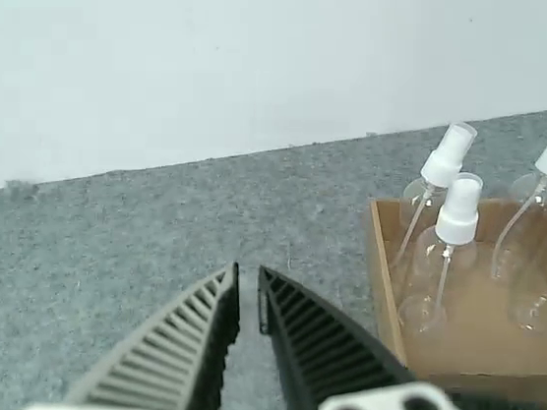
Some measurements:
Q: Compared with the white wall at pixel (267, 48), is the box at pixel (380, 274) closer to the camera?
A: Yes.
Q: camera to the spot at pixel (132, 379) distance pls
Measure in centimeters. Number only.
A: 8.5
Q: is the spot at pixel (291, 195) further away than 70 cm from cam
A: No.
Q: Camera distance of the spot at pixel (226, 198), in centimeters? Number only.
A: 47.1
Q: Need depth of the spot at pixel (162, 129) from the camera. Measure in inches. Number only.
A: 19.2
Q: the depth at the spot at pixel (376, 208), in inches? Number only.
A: 14.7
